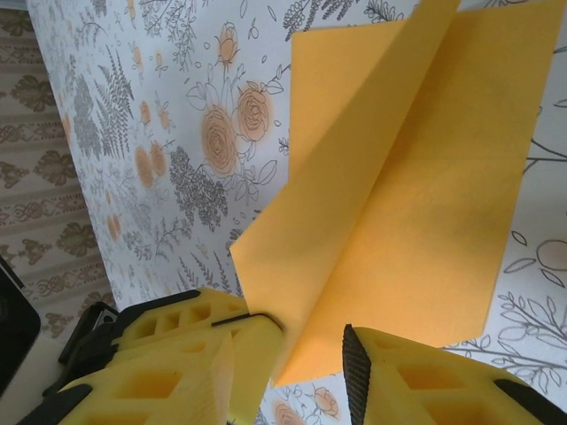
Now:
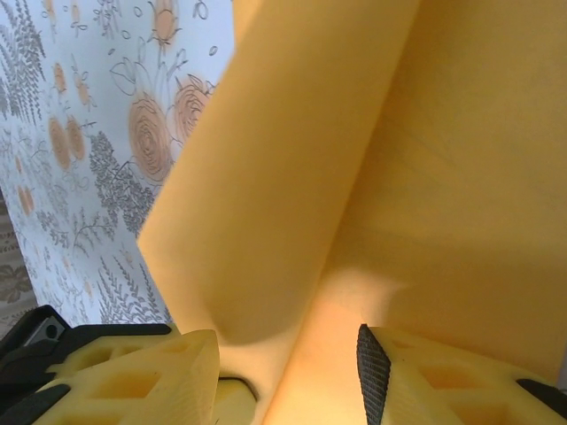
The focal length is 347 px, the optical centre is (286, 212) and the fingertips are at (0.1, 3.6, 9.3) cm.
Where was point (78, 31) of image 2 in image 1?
[160, 72]
